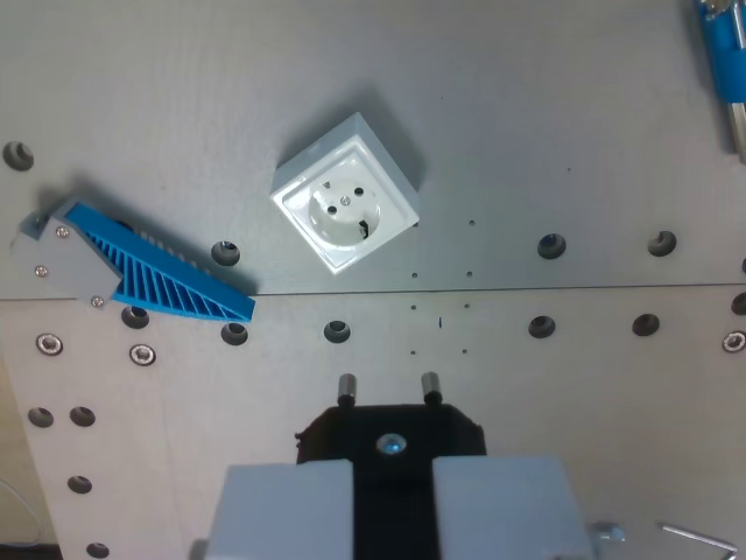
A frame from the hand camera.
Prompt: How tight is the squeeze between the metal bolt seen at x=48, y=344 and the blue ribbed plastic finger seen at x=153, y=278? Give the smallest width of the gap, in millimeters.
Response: about 82 mm

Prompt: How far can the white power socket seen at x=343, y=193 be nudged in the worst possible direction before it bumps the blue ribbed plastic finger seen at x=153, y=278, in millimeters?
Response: about 66 mm

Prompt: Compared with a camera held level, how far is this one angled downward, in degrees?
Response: about 63°

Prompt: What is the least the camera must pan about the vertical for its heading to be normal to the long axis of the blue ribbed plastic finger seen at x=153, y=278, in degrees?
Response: about 34°

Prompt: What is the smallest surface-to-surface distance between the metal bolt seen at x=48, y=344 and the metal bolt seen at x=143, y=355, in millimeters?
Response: about 45 mm

